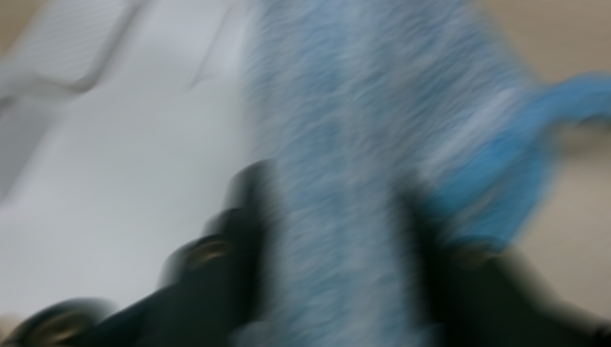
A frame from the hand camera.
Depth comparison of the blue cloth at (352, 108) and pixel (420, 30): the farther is pixel (420, 30).
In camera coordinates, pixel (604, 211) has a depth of 122 millimeters.
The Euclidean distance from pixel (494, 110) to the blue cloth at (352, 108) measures 56 millimeters.
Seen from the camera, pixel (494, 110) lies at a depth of 112 millimeters.
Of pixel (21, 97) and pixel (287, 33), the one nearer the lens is pixel (287, 33).
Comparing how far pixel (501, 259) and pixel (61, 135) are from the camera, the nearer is pixel (501, 259).
